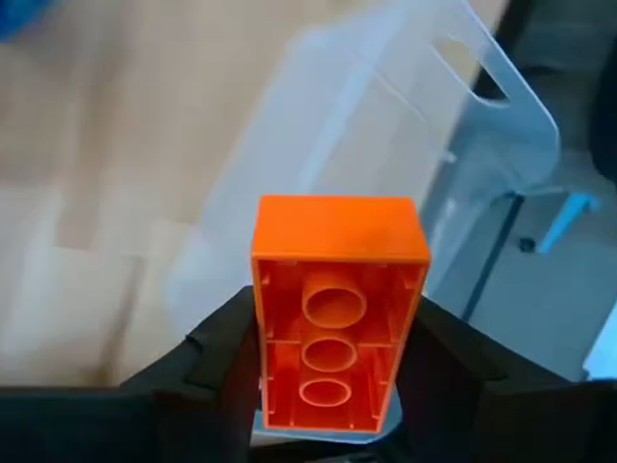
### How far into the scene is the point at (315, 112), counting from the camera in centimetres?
23.7cm

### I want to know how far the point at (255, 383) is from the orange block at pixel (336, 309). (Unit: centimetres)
2.4cm

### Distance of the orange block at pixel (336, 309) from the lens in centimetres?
8.5cm

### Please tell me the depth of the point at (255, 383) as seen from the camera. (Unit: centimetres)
8.8cm

